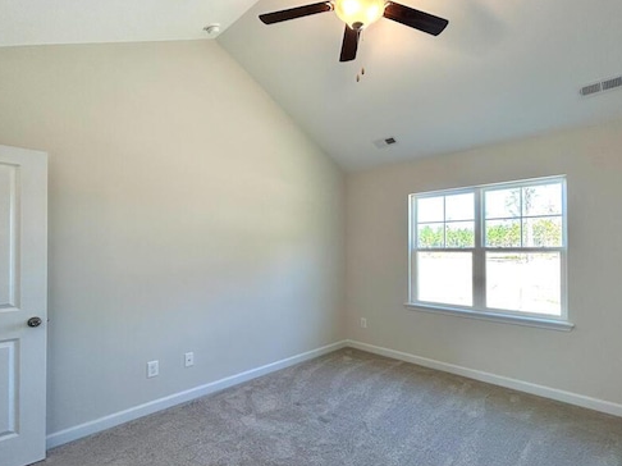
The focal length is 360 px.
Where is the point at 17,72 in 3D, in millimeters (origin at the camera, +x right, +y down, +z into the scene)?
(-1846, -1010, 2414)

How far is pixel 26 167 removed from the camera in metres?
2.28

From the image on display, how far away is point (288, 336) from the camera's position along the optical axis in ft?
13.0

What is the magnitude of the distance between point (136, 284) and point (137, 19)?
1.88 metres

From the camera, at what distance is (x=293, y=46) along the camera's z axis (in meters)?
3.14

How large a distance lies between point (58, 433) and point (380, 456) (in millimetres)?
2159

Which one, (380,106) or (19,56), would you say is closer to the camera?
(19,56)

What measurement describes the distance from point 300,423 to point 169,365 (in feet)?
3.96

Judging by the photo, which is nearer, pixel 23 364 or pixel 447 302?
pixel 23 364

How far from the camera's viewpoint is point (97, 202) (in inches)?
107

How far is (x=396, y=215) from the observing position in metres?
4.22

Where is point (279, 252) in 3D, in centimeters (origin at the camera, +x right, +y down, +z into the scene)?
(-33, 22, 392)

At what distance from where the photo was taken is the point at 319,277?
4.36 metres

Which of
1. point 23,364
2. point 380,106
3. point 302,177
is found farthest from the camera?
point 302,177

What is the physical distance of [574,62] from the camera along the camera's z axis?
2.43m

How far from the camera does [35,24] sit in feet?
7.21

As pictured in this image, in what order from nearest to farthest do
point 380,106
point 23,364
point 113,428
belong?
point 23,364, point 113,428, point 380,106

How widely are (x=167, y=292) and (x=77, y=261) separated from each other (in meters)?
0.68

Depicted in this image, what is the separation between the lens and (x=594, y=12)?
83.1 inches

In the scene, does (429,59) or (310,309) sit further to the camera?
(310,309)

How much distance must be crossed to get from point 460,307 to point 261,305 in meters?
2.09

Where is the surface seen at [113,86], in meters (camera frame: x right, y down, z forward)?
(-1.47, -1.09, 2.81)

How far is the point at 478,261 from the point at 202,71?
10.5 feet
